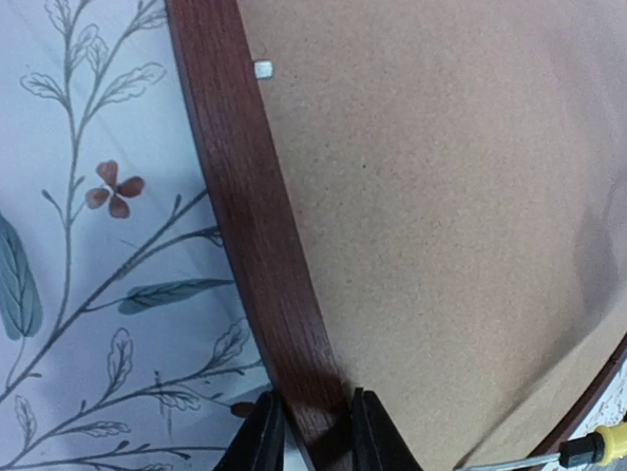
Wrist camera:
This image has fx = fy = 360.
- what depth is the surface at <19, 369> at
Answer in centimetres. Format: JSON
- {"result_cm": 6.8}
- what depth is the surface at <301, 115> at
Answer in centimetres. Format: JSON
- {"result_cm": 9.1}
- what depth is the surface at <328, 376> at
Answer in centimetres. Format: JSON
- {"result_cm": 9.1}
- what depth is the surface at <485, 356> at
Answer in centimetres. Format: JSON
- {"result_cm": 12.3}
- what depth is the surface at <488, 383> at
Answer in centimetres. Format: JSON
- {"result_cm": 12.6}
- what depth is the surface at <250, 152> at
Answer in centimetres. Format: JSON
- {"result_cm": 8.1}
